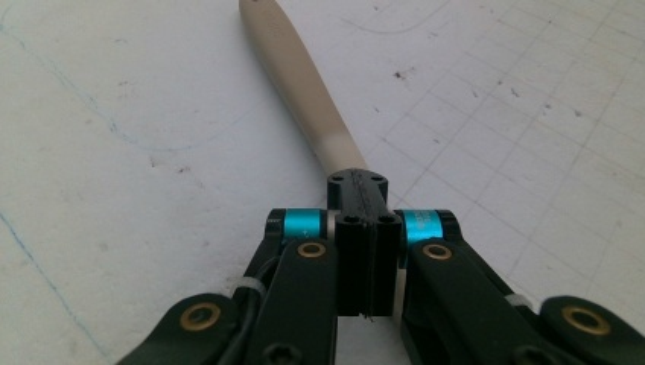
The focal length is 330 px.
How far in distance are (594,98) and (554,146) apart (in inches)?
1.71

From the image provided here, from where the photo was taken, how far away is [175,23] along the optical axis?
0.623 ft

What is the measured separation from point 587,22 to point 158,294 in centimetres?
26.8

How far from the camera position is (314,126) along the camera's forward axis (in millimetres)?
137

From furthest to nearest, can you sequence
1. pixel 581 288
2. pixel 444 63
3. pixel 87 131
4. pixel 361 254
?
1. pixel 444 63
2. pixel 87 131
3. pixel 581 288
4. pixel 361 254

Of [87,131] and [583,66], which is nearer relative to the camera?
[87,131]

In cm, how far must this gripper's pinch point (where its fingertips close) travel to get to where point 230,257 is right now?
4.9

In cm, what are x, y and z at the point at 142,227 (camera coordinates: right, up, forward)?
(-7.0, -1.7, 12.8)

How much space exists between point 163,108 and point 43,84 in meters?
0.066

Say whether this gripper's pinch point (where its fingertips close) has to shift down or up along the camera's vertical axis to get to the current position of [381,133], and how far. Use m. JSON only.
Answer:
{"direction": "up", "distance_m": 0.030}

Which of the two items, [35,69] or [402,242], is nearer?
[402,242]

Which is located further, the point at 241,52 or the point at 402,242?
the point at 241,52

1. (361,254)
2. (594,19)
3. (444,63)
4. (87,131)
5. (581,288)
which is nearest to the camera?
(361,254)

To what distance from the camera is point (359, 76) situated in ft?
0.559

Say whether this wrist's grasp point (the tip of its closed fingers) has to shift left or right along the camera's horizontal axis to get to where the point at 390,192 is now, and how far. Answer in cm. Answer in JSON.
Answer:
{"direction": "right", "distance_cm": 1.8}

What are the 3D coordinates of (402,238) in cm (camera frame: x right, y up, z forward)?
(1.8, -1.2, 7.4)

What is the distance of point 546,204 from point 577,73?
0.088 m

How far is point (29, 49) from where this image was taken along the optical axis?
176mm

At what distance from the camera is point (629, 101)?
165 millimetres

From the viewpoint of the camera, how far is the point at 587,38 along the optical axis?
0.189 meters

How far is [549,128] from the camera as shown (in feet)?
0.509

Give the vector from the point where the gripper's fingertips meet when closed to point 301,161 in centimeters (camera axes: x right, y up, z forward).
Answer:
(-1.9, 1.6, 3.0)

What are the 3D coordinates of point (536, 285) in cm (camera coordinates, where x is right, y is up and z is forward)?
(7.8, -3.7, 11.9)

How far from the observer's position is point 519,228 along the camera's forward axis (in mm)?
130

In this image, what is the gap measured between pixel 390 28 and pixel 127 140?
0.151 metres

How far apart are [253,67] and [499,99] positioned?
4.97 inches

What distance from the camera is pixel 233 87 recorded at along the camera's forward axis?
0.165 metres
